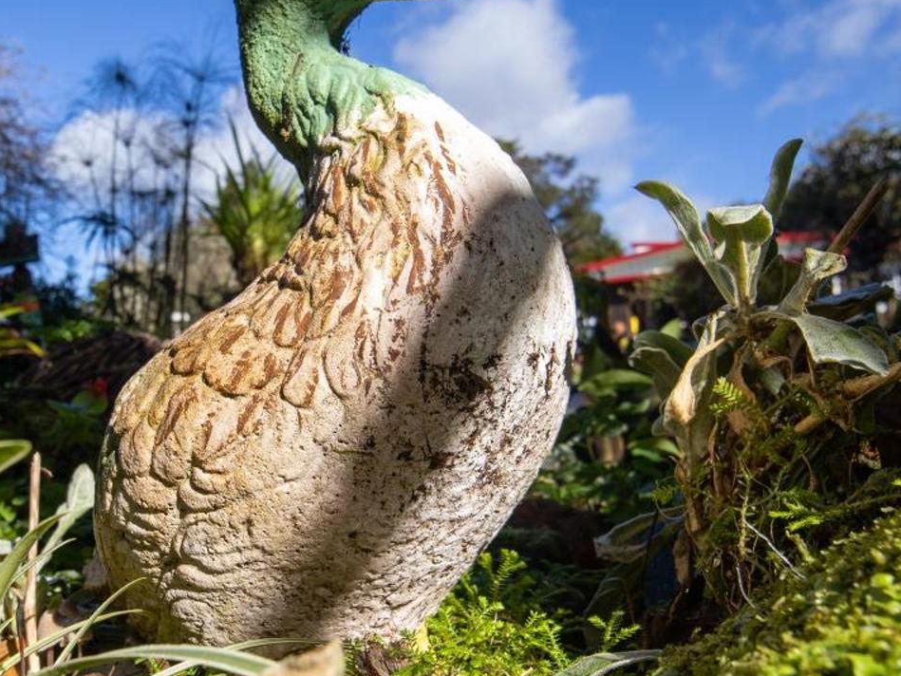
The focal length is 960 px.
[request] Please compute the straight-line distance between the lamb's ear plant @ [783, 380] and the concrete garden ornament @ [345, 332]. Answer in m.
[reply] 0.237
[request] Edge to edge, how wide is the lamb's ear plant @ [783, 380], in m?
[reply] 0.227
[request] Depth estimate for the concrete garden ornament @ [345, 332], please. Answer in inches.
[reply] 18.4
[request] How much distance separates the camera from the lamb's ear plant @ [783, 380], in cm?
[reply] 50.7
